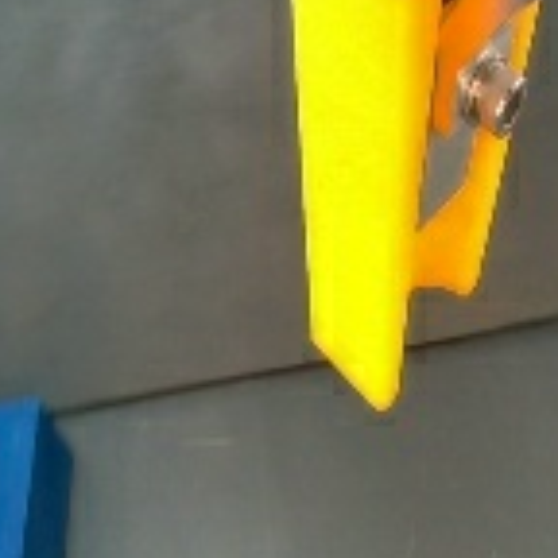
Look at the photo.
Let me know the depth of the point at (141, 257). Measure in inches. ~14.0 inches
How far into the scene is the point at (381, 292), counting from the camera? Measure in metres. ~0.145 metres
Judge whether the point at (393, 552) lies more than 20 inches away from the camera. no
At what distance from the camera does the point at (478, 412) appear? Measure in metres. ~0.353 metres
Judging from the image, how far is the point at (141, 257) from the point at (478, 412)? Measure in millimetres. ~208 millimetres
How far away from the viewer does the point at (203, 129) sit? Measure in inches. ~13.6 inches
